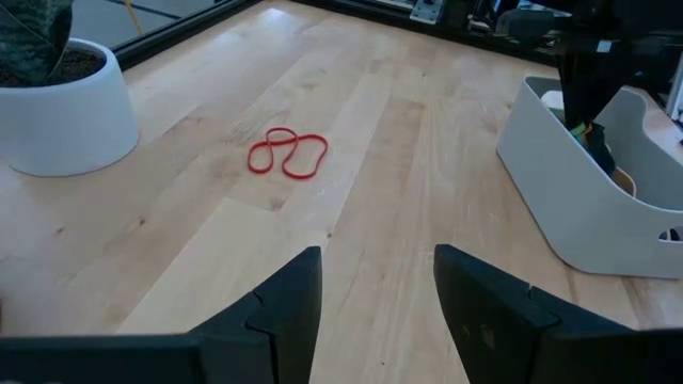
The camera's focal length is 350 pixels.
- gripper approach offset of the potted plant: 0.15m.
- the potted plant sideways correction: 0.21m left.
